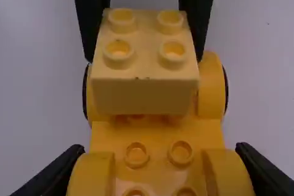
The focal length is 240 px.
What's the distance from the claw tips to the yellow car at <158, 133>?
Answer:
The straight-line distance between the gripper tips and the yellow car at <158, 133> is 1.3 cm.
